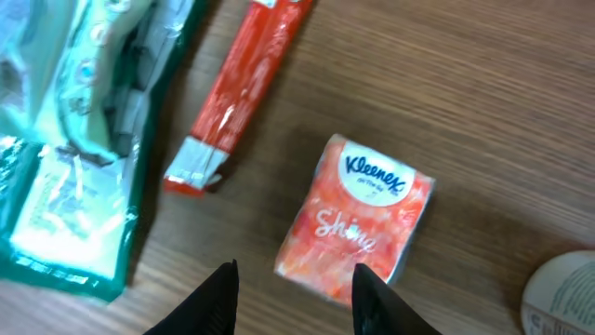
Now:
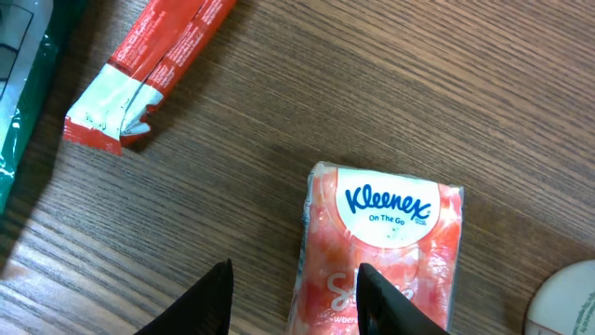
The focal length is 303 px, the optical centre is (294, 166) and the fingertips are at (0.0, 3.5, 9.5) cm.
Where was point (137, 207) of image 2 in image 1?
[215, 232]
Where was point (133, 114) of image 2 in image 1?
[210, 171]
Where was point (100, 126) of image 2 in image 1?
[189, 180]
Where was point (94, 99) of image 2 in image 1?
[183, 162]
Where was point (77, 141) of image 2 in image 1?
[173, 191]
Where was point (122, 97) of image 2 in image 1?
[202, 159]
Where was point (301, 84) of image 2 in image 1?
[326, 131]
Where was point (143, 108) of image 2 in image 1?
[217, 165]
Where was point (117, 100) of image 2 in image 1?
[199, 162]
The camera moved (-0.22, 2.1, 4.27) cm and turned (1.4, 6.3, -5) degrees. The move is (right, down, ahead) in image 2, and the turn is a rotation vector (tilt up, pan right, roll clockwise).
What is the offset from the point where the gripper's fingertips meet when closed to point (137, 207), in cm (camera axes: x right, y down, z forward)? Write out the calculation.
Same point in image 1: (215, 232)
Lens distortion: small
Corrected for the turn = (215, 232) rotated by (-1.4, -6.3, 5) degrees = (172, 233)
Disparity in x = 172 − 137 = 35 px
Pixels from centre = 172 − 294 = -122 px
Depth = (focal length × move right − pixels from centre × move ahead) / disparity = (303 × (-0.22) − (-122) × 4.27) / 35 = (-66.66 − (-520.94)) / 35 = 454.28 / 35 = 13.0 cm
Right of the camera = (x − centre x) × depth / focal length = (137 − 294) × 13.0 / 303 = -6.7 cm
Down from the camera = (y − centre y) × depth / focal length = (207 − 166) × 13.0 / 303 = 1.8 cm
From the fingertips = (right, down, depth) − fingertips = (-6.7, 1.8, 13.0) − (0.0, 3.5, 9.5) = (-6.7, -1.7, 3.5) cm
Between the fingers? no
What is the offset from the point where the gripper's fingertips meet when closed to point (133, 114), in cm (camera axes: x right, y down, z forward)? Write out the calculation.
Same point in image 1: (210, 171)
Lens distortion: small
Corrected for the turn = (210, 171) rotated by (-1.4, -6.3, 5) degrees = (172, 170)
Disparity in y = 170 − 114 = 56 px
Pixels from centre = 170 − 166 = 4 px
Depth = (focal length × move down − pixels from centre × move ahead) / disparity = (303 × 2.1 − 4 × 4.27) / 56 = (636.3 − 17.08) / 56 = 619.22 / 56 = 11.1 cm
Right of the camera = (x − centre x) × depth / focal length = (133 − 294) × 11.1 / 303 = -5.9 cm
Down from the camera = (y − centre y) × depth / focal length = (114 − 166) × 11.1 / 303 = -1.9 cm
From the fingertips = (right, down, depth) − fingertips = (-5.9, -1.9, 11.1) − (0.0, 3.5, 9.5) = (-5.9, -5.4, 1.6) cm
Between the fingers? no
